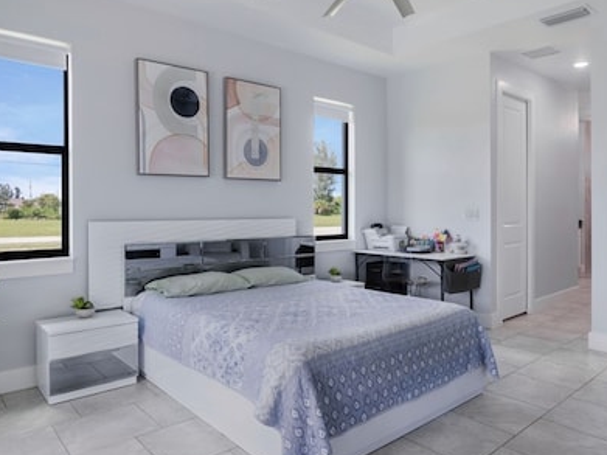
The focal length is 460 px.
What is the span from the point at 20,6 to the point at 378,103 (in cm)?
366

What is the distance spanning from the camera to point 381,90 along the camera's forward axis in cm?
556

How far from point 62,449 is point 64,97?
2416 mm

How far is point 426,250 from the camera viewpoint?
486cm

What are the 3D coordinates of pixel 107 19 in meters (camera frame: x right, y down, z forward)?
(-1.49, -1.60, 3.58)

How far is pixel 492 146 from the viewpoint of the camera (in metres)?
4.61

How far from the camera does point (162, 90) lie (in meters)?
3.81

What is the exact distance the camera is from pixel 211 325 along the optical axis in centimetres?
275

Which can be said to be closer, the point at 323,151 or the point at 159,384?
the point at 159,384

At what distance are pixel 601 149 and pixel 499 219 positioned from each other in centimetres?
124

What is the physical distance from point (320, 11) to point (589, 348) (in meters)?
3.77

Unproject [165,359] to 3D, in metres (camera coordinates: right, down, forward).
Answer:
(-0.92, 0.88, 3.20)

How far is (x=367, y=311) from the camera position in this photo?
2.95 meters

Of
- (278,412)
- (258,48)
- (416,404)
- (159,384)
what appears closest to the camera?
(278,412)

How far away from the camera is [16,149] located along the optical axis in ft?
11.1

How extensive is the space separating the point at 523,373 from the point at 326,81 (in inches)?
135

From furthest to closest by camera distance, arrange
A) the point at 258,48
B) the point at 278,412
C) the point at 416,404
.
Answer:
the point at 258,48 → the point at 416,404 → the point at 278,412

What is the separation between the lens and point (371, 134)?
5.48 meters

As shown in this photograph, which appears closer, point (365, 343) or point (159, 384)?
point (365, 343)

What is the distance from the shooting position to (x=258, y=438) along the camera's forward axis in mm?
2354

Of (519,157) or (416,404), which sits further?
(519,157)

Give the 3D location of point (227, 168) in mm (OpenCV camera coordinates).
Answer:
(-681, -543, 4247)

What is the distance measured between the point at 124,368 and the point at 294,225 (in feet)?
6.69
